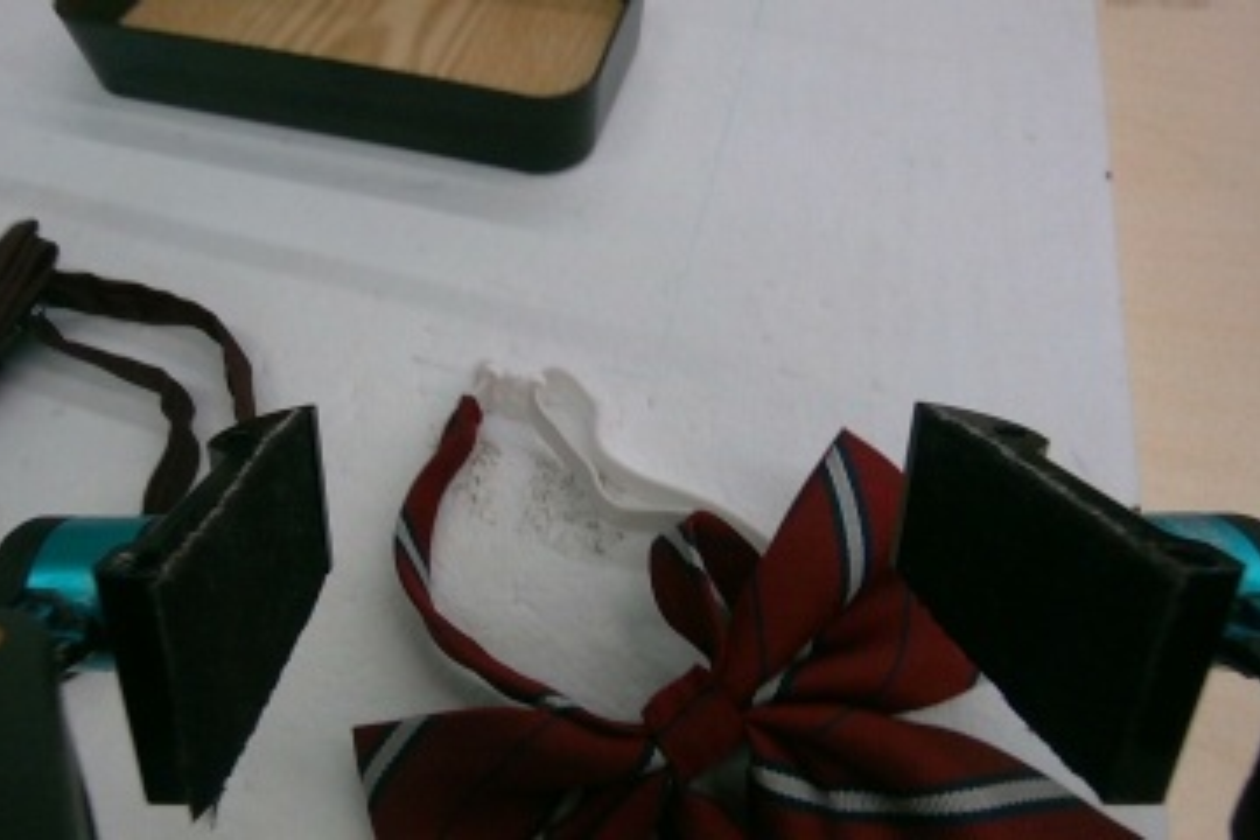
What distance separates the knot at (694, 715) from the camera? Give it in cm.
I'd say 14.2 cm.
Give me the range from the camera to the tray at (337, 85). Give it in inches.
Close to 9.7 in.
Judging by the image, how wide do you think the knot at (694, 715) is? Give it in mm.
Around 16 mm, I'd say.
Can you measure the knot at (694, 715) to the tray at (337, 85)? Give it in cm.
Looks like 21.6 cm.
